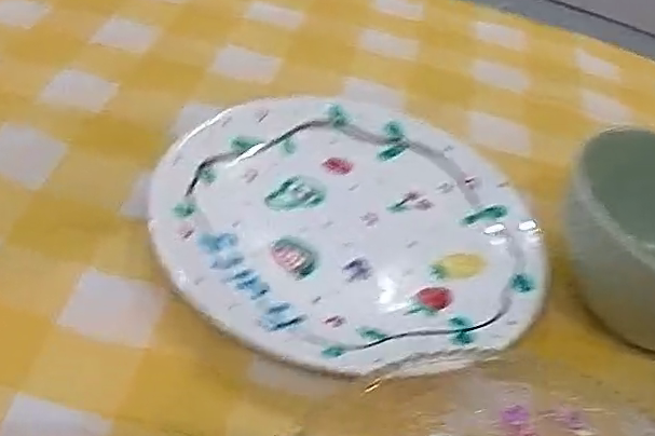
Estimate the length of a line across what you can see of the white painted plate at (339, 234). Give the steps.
Actual span ≈ 14.7 cm
Edge pixels: (149, 213), (546, 263)
Span in the image = √((546 - 149)² + (263 - 213)²) = 400 px
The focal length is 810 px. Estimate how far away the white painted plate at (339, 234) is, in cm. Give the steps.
Distance from the camera = focal length × actual span / span in the image = 810 × 14.7 / 400 = 29.8 cm
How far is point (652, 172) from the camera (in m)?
0.314
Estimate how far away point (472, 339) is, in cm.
26.8
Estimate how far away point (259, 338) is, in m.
0.246
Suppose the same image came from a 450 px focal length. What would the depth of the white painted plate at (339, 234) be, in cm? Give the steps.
Distance from the camera = focal length × actual span / span in the image = 450 × 14.7 / 400 = 16.5 cm
